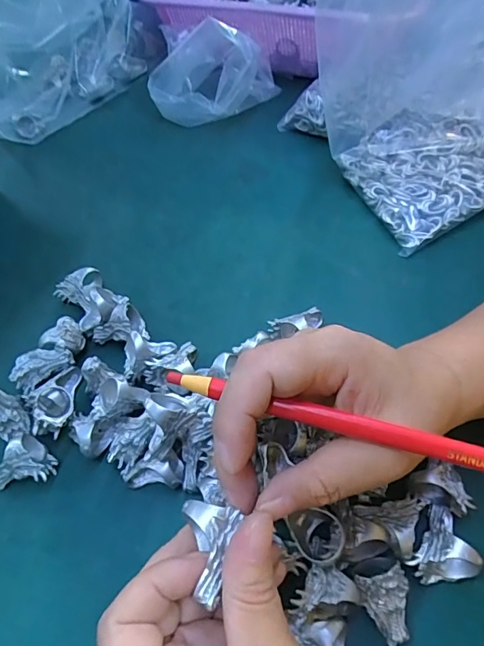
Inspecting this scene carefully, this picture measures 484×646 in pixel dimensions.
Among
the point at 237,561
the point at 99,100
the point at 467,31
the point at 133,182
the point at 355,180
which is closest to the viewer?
the point at 237,561

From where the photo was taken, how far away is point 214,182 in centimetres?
43.4

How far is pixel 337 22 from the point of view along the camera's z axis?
0.41 meters

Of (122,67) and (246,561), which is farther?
(122,67)

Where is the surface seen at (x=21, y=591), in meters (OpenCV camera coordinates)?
(-0.125, 0.152, 0.257)

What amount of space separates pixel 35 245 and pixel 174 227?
0.409 feet

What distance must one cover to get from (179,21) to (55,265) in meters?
0.30

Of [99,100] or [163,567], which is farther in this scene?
[99,100]

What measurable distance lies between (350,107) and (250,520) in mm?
390

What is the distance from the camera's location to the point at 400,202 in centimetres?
36.9

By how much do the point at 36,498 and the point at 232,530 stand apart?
16.9cm

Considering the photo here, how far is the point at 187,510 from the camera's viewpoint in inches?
7.07

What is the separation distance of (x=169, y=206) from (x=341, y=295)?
18.0 cm

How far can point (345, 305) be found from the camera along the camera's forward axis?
0.35m

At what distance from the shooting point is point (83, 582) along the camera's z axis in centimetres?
25.7

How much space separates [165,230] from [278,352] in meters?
0.26

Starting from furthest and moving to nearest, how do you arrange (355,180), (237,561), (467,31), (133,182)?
1. (133,182)
2. (355,180)
3. (467,31)
4. (237,561)

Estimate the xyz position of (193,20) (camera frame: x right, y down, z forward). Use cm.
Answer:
(-5.0, -31.6, 48.0)

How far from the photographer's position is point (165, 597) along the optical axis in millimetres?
165

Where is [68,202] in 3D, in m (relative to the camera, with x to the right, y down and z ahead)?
(-0.165, -0.115, 0.439)

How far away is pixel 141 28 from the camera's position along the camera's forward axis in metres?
0.56

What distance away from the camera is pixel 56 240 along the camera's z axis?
1.340ft

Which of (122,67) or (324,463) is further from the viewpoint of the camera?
(122,67)
